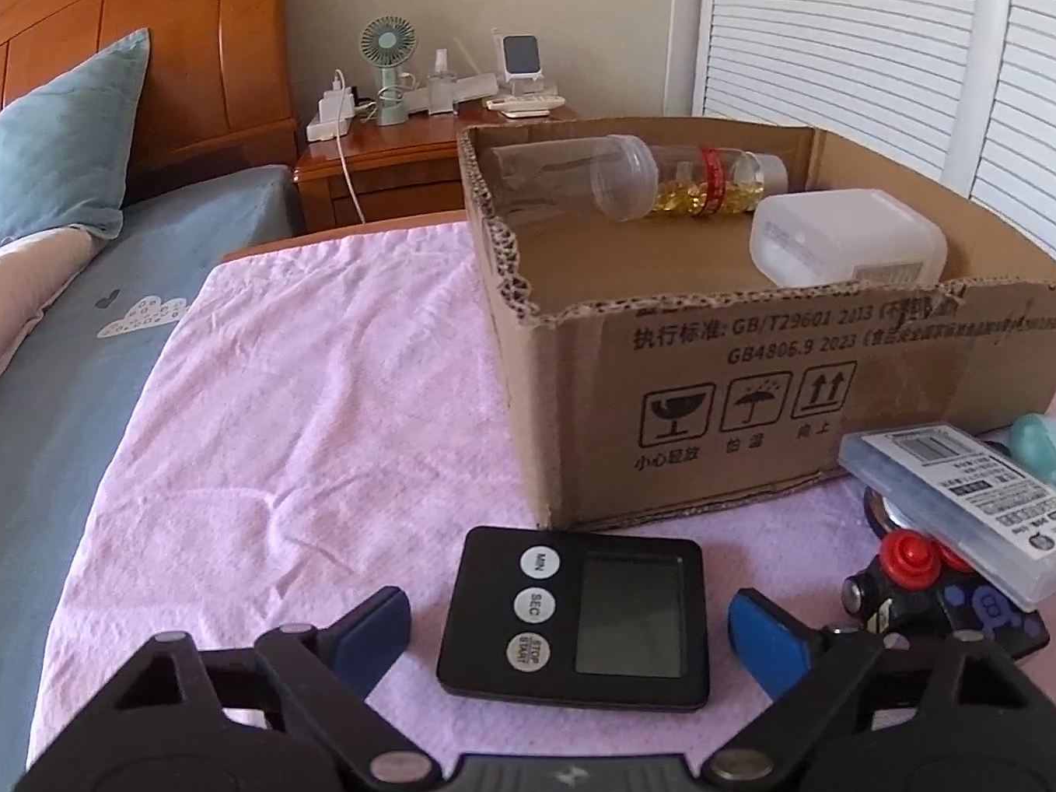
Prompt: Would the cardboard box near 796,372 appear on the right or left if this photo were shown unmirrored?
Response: right

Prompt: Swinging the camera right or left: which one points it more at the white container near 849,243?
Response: right

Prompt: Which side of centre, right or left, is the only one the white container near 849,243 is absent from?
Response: left

